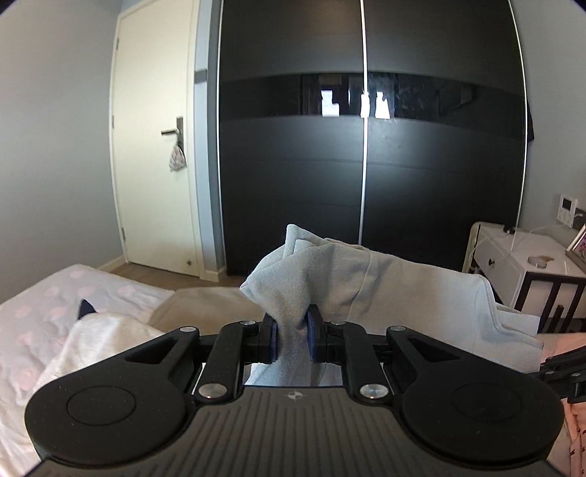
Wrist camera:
[request] How far back from the lens is the dark sliding wardrobe at (366,165) (metres)? (Use "N/A" if it's out of view.)
[reply] 1.313
[request] Distance of the spot at pixel (172,298) from the lens (metres)?
[reply] 0.570
[request] Point to a cream door. (Use "N/A" if it's out of view.)
[reply] (160,146)
[request] Point to a white side table, then give the depth in metres. (Use "N/A" if it's out of view.)
[reply] (528,257), 0.578 meters
